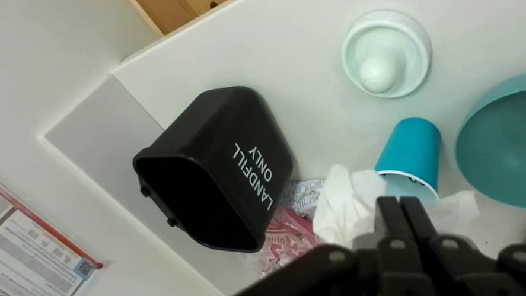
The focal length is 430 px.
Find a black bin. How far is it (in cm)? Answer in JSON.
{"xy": [237, 136], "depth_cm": 56.5}
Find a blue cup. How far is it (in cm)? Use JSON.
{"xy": [412, 150], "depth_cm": 49.5}
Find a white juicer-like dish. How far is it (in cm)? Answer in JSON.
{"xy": [388, 53], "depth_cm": 46.5}
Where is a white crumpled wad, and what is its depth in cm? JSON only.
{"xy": [344, 206], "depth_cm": 18.3}
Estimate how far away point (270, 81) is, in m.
0.590
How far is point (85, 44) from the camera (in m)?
0.680
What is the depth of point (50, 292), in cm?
60.6
